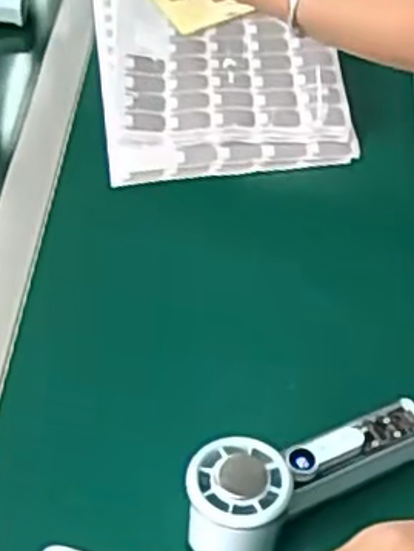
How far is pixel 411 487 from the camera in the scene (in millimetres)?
571

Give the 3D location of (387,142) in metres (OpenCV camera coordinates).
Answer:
(0.153, -0.112, 0.811)

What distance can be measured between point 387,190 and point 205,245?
160 millimetres

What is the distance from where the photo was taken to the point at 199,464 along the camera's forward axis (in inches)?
20.47

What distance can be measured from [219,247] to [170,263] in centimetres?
4.3

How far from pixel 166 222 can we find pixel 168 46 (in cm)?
18.5

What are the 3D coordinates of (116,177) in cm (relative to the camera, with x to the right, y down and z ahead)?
(-7.3, -7.8, 79.3)

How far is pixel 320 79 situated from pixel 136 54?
17.4cm

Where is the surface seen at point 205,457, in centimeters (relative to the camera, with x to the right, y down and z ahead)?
(-0.1, 10.1, 52.2)

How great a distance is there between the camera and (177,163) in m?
0.793

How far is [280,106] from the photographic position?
0.819m

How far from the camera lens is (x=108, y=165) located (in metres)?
0.796

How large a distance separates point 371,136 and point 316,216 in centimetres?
8.3

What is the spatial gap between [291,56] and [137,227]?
219 millimetres

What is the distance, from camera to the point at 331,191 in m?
0.799

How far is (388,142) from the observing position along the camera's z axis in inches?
31.92

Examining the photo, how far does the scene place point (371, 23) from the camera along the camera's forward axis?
28.34 inches

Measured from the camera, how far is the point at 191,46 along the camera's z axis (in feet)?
2.894
